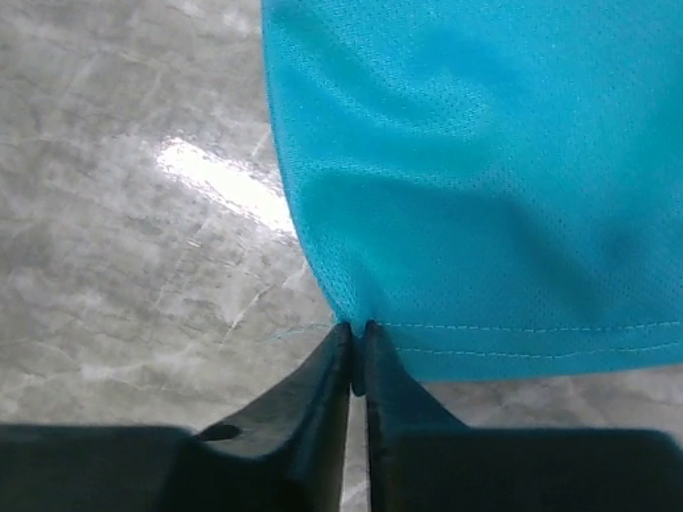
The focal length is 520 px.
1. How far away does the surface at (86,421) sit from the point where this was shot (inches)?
6.8 in.
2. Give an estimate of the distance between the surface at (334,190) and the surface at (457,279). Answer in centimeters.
4.0 cm.
